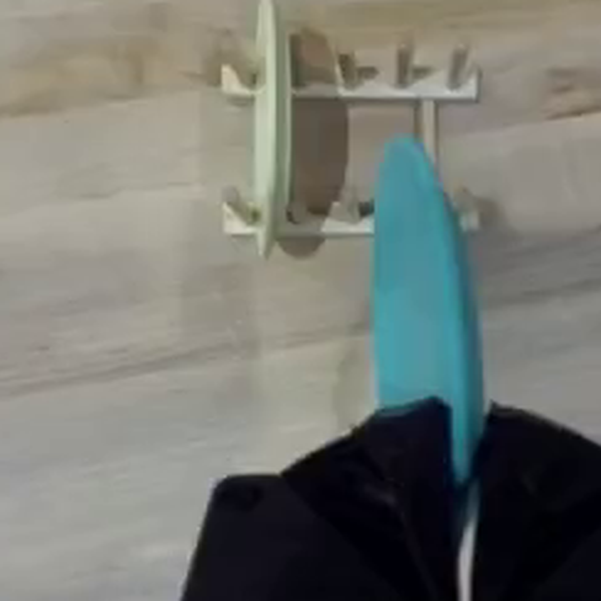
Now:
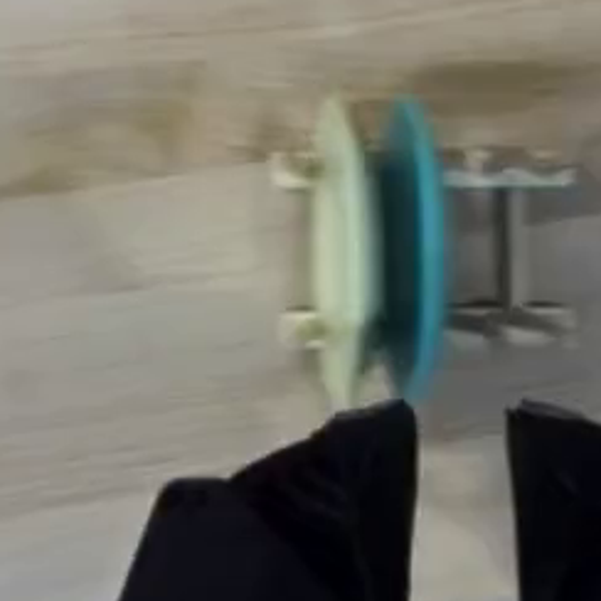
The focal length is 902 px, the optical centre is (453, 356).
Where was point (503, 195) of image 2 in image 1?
[417, 106]
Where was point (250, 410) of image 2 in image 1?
[204, 303]
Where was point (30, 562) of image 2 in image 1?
[4, 446]
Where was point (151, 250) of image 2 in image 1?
[118, 162]
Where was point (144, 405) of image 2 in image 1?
[110, 299]
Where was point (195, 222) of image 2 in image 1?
[157, 138]
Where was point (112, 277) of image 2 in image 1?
[83, 186]
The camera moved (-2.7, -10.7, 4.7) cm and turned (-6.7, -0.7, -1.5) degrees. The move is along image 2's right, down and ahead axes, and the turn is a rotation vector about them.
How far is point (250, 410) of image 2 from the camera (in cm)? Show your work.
Match in image 1: (204, 303)
Lens distortion: small
Without the rotation = (204, 303) rotated by (6.7, 0.7, 1.5) degrees = (215, 190)
Shift in y = 190 - 410 = -220 px
Pixels from centre = 190 - 356 = -166 px
Depth = (focal length * move down - pixels from centre * move ahead) / shift = (902 * (-10.7) - (-166) * 4.7) / (-220) = (-9651.4 - (-780.2)) / (-220) = -8871.2 / (-220) = 40.3 cm
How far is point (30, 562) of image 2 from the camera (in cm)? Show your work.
Match in image 1: (4, 446)
Lens distortion: small
Without the rotation = (4, 446) rotated by (6.7, 0.7, 1.5) degrees = (19, 329)
Shift in y = 329 - 562 = -233 px
Pixels from centre = 329 - 356 = -27 px
Depth = (focal length * move down - pixels from centre * move ahead) / shift = (902 * (-10.7) - (-27) * 4.7) / (-233) = (-9651.4 - (-126.9)) / (-233) = -9524.5 / (-233) = 40.9 cm
